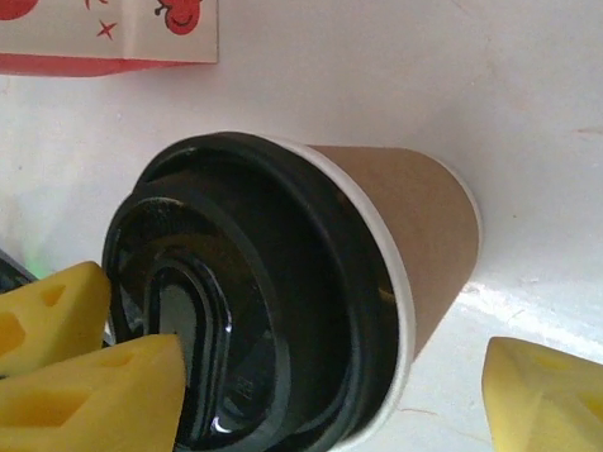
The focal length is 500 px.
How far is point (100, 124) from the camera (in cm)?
32.7
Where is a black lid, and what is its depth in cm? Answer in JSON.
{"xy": [237, 251], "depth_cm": 10.3}
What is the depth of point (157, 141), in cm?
29.4
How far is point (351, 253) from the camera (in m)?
0.106
